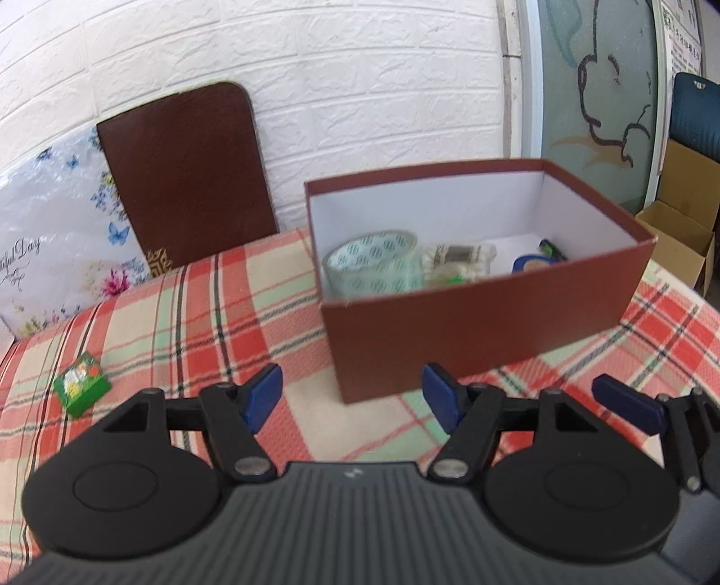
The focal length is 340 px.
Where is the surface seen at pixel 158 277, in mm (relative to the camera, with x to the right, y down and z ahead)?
(-272, -18, 420)

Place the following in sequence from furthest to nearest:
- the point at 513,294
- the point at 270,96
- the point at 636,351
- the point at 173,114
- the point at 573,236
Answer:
the point at 270,96, the point at 173,114, the point at 573,236, the point at 636,351, the point at 513,294

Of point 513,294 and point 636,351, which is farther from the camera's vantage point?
point 636,351

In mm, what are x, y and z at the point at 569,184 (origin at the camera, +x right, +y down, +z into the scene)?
(237, -114, 295)

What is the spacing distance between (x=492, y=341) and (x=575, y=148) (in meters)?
0.740

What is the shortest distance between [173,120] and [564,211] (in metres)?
0.485

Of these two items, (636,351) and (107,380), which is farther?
(107,380)

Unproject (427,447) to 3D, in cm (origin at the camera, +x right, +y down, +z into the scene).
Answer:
(5.1, 10.4, 20.2)

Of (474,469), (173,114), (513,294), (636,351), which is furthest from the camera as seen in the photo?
(173,114)

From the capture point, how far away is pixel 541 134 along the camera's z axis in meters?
0.562

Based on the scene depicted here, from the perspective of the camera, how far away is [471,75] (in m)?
0.487

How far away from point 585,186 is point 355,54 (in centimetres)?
36.3

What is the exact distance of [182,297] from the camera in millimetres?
369

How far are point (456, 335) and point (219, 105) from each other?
38.9 cm

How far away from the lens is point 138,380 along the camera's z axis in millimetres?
275

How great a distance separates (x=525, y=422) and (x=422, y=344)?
4.73 inches

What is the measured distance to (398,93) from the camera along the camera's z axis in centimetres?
46.6

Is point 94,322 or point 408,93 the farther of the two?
point 408,93

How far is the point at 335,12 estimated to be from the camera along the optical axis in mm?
361

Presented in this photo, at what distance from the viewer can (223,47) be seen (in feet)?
1.105

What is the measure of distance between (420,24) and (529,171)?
31.4 cm

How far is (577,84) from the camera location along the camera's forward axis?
0.549 meters

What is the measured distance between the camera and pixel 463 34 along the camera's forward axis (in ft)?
1.435
